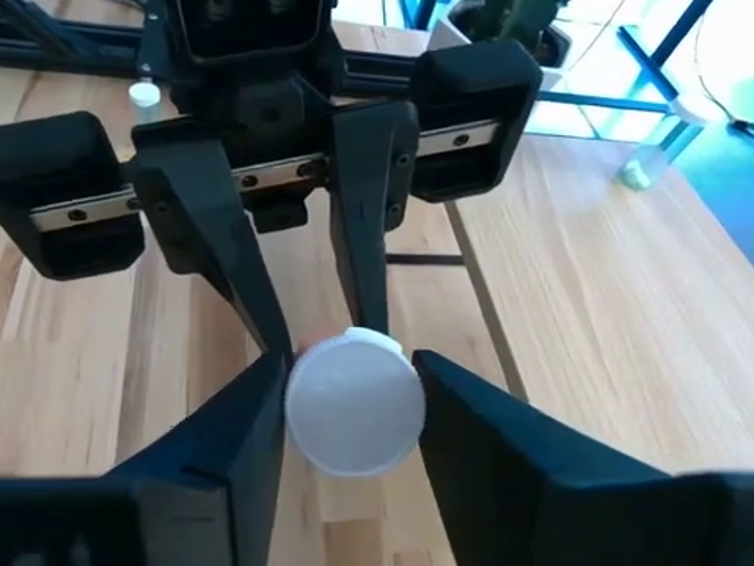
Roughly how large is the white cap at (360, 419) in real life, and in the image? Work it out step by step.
Real size ≈ 2.7 cm
Edge pixels: (321, 341), (386, 471)
Size in pixels = sqrt((386 - 321)^2 + (471 - 341)^2) = 145 px
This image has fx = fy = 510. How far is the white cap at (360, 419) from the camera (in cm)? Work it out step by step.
Distance = focal length * real size / size in pixels = 510 * 2.7 / 145 = 9.5 cm
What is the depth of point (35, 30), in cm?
51.5
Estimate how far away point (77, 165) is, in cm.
14.7
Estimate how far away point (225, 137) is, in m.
0.167
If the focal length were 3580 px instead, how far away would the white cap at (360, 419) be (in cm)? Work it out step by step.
Distance = focal length * real size / size in pixels = 3580 * 2.7 / 145 = 66.7 cm
